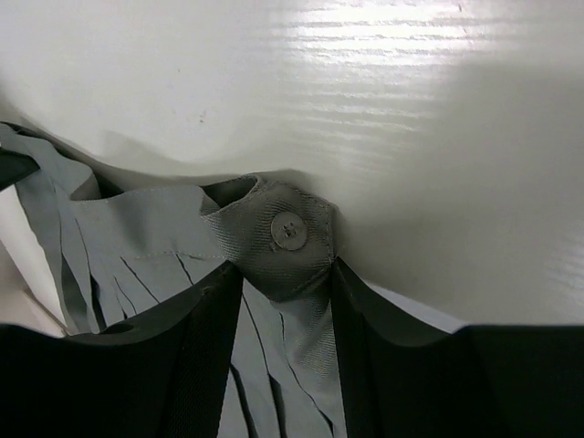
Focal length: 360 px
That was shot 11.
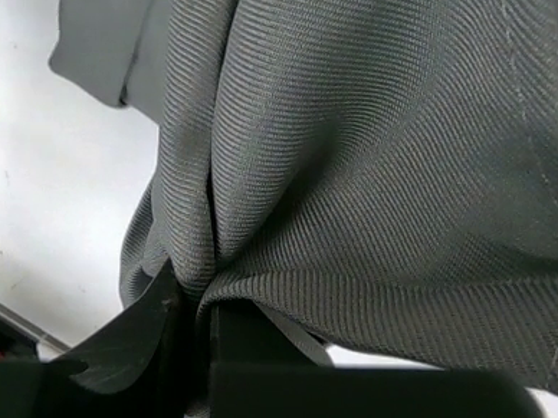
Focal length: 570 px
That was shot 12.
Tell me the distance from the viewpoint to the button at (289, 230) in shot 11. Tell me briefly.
13.6 centimetres.

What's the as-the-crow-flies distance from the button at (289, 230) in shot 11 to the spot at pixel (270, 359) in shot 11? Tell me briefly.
It's about 10.9 centimetres.

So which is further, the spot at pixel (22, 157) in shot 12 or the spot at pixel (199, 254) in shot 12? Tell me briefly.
The spot at pixel (22, 157) in shot 12, by depth.

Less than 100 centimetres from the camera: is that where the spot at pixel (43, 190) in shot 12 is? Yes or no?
yes

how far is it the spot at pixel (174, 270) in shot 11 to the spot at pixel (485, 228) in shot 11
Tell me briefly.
Roughly 18.8 centimetres.

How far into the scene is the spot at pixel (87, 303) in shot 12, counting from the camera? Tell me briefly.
The camera is 49.7 centimetres from the spot at pixel (87, 303) in shot 12.

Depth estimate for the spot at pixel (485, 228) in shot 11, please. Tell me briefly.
Looks like 10.3 centimetres.

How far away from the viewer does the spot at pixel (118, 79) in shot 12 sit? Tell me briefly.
Around 33.7 centimetres.

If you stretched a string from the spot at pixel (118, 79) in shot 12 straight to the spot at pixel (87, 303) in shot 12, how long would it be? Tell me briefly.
approx 24.2 centimetres

